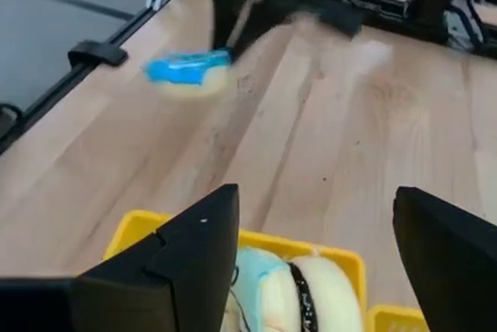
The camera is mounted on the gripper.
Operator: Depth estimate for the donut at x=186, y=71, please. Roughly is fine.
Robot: 35 centimeters.
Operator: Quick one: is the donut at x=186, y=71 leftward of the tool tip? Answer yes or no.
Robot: Yes.
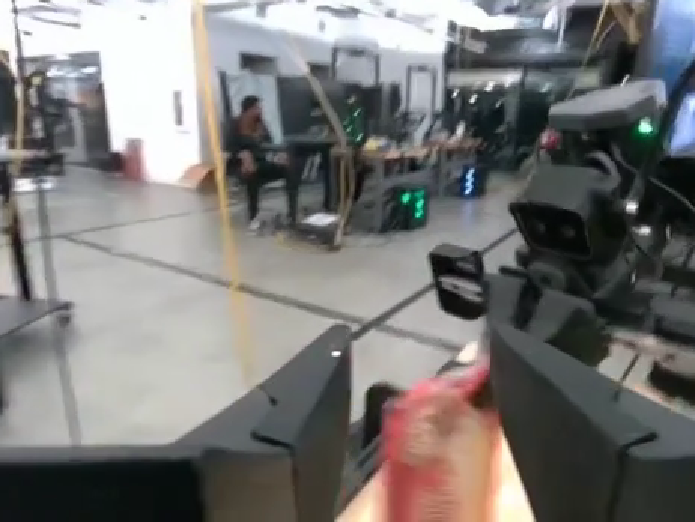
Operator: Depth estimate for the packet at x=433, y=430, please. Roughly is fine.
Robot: 25 centimeters.
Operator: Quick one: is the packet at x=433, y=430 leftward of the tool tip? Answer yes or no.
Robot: No.
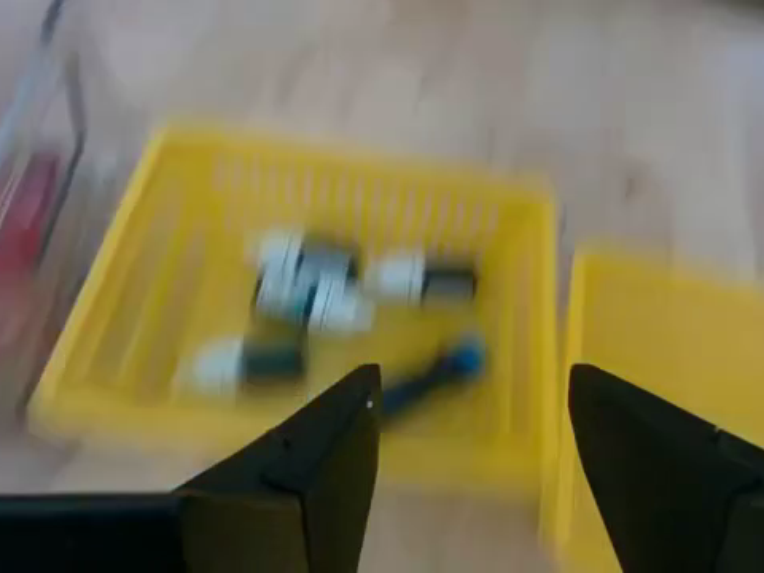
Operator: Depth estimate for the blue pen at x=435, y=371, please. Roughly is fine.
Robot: 21 centimeters.
